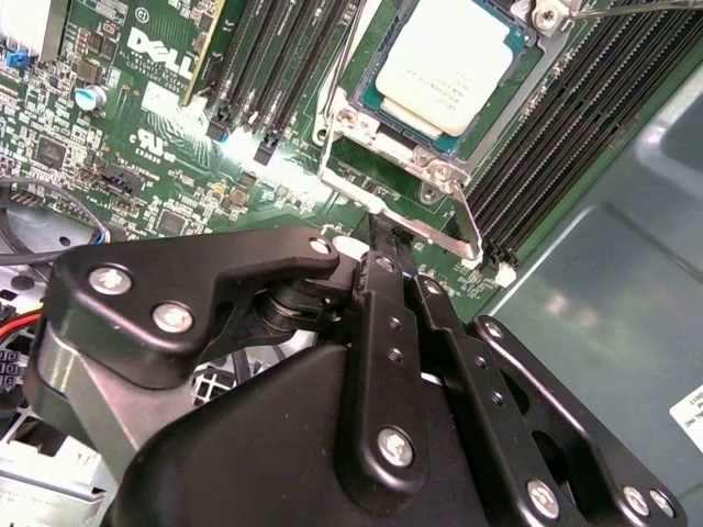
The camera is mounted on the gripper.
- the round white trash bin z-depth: no round white trash bin visible
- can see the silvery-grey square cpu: yes
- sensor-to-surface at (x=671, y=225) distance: 16 cm
